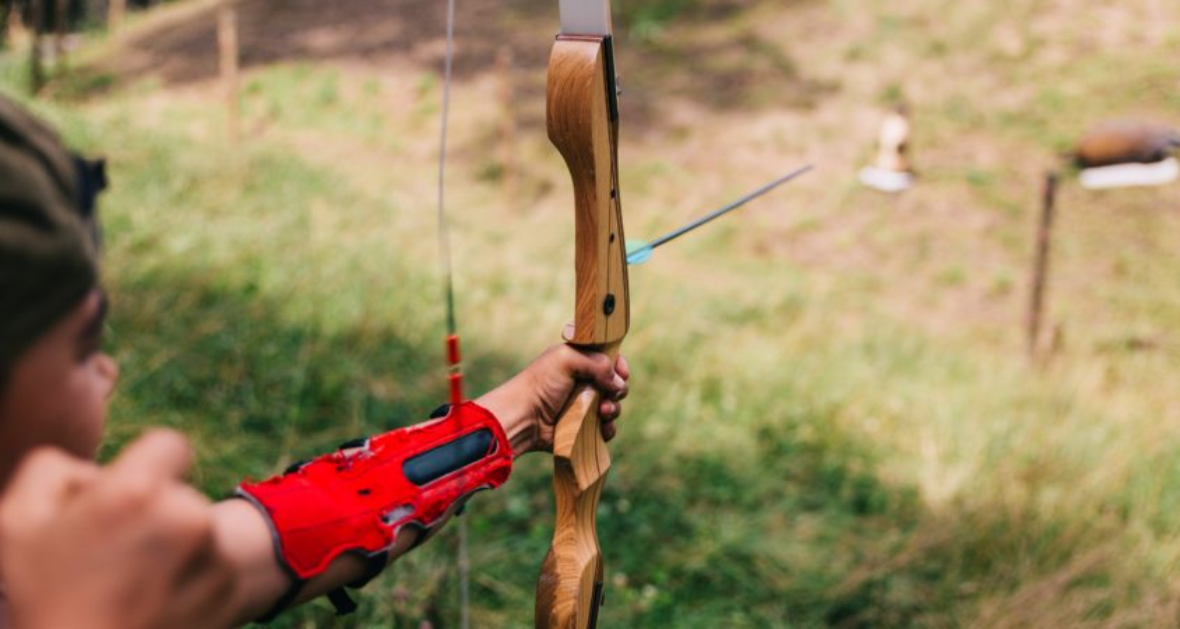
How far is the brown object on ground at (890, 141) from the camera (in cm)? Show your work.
Opposite edges: (903, 105), (889, 169)
True size ~ 26.6 cm
Apparent size = sqrt((903 - 889)**2 + (169 - 105)**2) = 66 px
Focal length ~ 1000 px
Distance from the camera = focal length * true size / apparent size = 1000 * 26.6 / 66 = 403.0 cm
